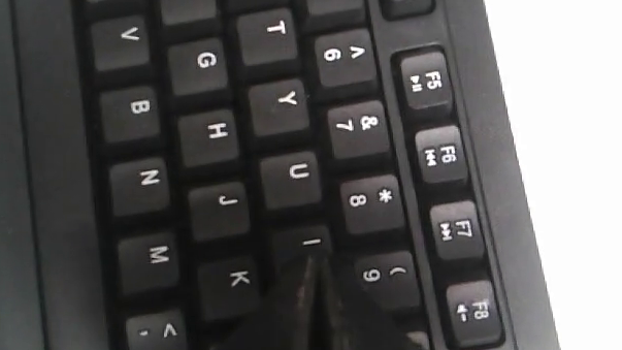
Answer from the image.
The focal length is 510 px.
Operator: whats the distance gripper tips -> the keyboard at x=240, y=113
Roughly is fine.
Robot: Around 2 in
